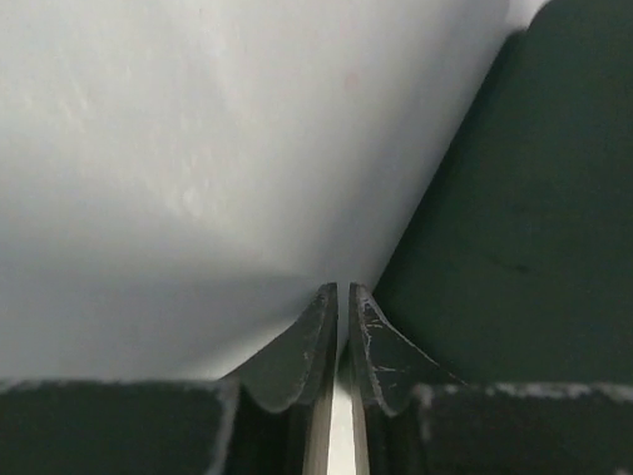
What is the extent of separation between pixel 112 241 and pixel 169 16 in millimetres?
45

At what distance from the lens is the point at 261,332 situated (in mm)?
137

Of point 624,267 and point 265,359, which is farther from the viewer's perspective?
point 624,267

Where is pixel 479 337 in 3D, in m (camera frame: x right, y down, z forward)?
(0.045, 0.027, 0.132)

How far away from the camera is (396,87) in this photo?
149 millimetres

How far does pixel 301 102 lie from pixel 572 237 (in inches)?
3.19

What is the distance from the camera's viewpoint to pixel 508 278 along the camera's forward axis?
134 millimetres

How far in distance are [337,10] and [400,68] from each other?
0.032 metres

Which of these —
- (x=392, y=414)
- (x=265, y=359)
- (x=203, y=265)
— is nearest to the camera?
(x=392, y=414)

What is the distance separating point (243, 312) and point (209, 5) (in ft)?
0.242

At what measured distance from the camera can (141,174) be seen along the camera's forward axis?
0.327 feet

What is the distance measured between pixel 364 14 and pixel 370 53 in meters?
0.011

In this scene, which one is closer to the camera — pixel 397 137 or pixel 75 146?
pixel 75 146

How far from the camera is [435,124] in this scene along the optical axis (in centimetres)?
16.9

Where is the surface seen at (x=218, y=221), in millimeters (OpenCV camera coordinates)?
(-23, -4, 116)

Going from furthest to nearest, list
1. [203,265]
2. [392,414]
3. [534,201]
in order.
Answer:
[534,201] > [203,265] > [392,414]

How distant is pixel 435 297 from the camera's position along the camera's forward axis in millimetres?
148

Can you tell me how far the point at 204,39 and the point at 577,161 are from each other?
106mm

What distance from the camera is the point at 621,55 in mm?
140

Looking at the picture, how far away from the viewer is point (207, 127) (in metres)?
0.107

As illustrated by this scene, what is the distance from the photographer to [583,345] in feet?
0.383

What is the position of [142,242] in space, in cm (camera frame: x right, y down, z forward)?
(-3.6, 0.1, 10.4)

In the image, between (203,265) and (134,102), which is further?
(203,265)
